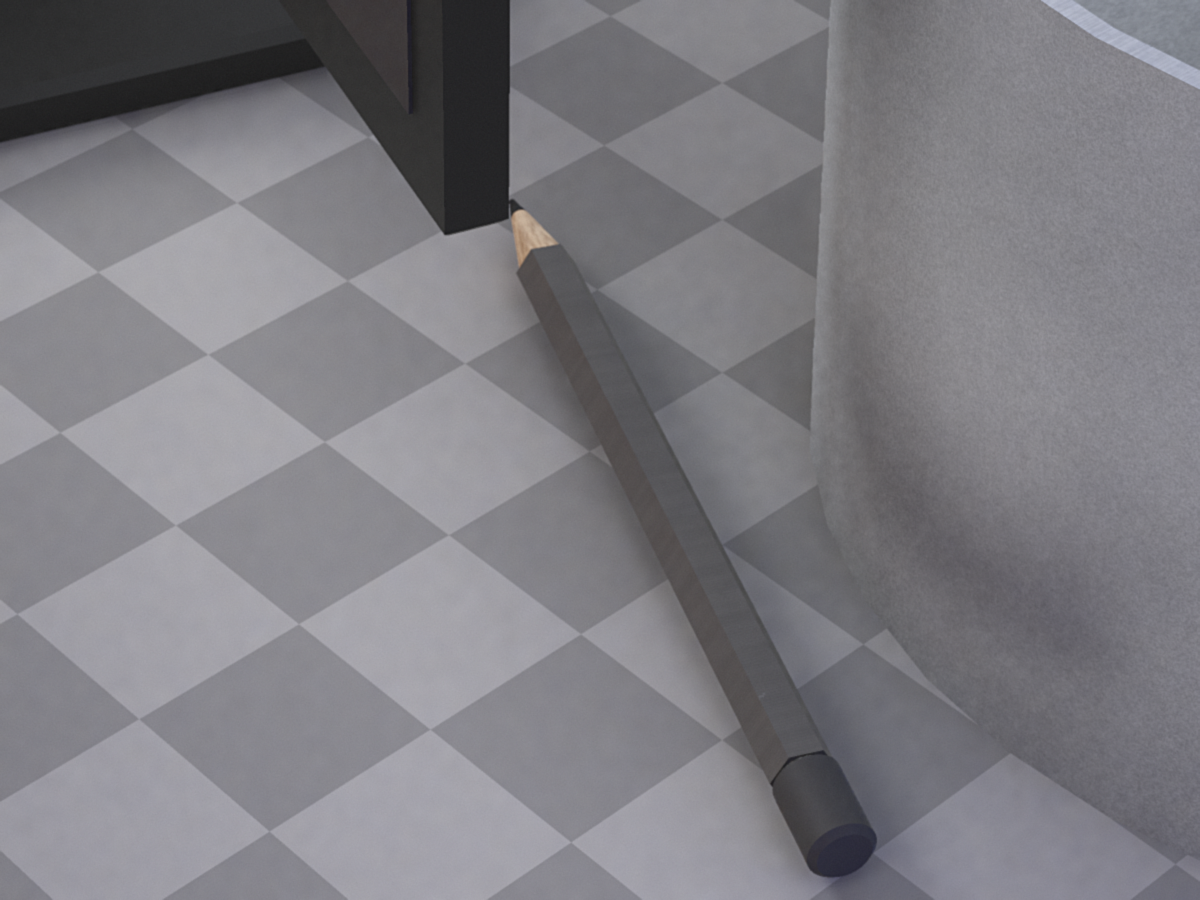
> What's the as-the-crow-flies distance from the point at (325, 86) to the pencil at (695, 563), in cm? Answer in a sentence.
From the point at (325, 86) to the pencil at (695, 563) it is 14.2 centimeters.
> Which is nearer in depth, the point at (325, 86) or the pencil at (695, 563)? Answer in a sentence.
When the point at (325, 86) and the pencil at (695, 563) are compared by distance to the camera, the closer is the pencil at (695, 563).
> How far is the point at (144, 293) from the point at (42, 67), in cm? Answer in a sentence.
The point at (42, 67) lies at a distance from the point at (144, 293) of about 5.3 centimeters.
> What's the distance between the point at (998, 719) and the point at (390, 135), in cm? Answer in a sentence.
The point at (390, 135) lies at a distance from the point at (998, 719) of about 12.1 centimeters.
